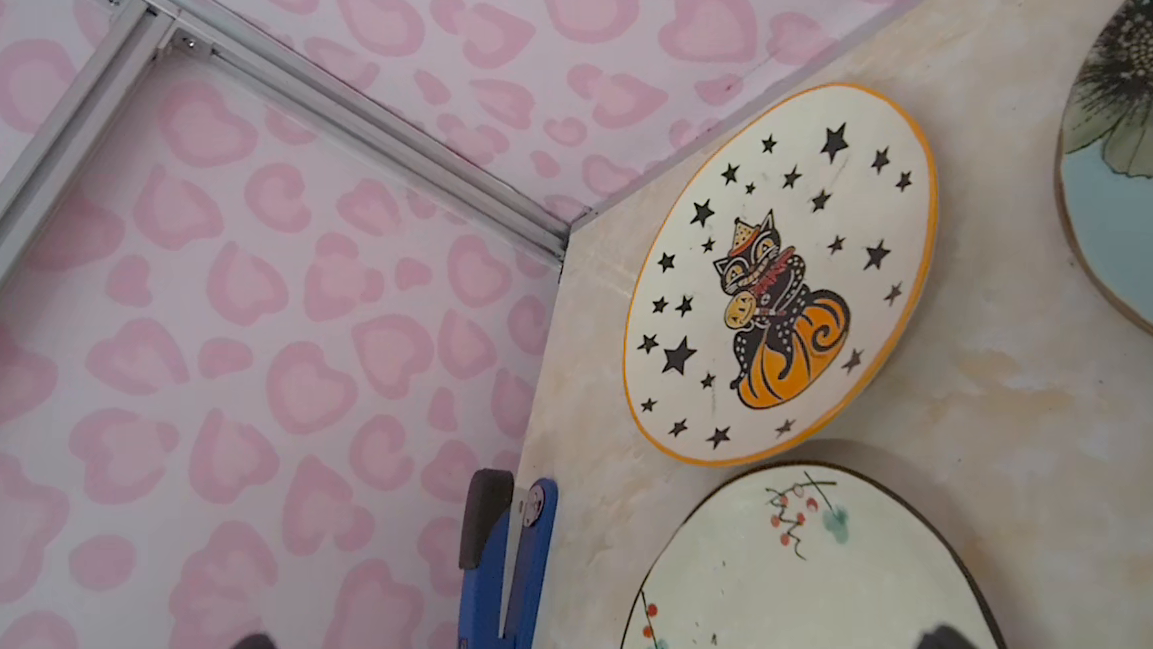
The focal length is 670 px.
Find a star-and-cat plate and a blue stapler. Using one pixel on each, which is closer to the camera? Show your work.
Star-and-cat plate: pixel (786, 267), depth: about 38.8 cm
Blue stapler: pixel (492, 642), depth: about 44.2 cm
Comparison: 38.8 < 44.2
Closer to the camera: star-and-cat plate
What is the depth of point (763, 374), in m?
0.367
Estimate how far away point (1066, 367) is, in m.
0.254
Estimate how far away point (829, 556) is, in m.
0.290
